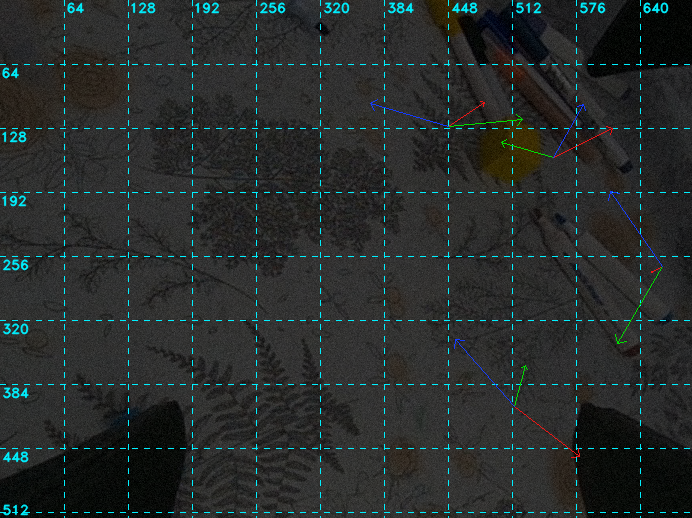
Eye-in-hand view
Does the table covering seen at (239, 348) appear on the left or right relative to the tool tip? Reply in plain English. To reach the table covering seen at (239, 348), the hand has to go left.
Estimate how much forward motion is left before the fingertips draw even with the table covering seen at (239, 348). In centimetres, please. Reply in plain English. To be level with the table covering seen at (239, 348), the gripper must still advance 10.0 centimetres.
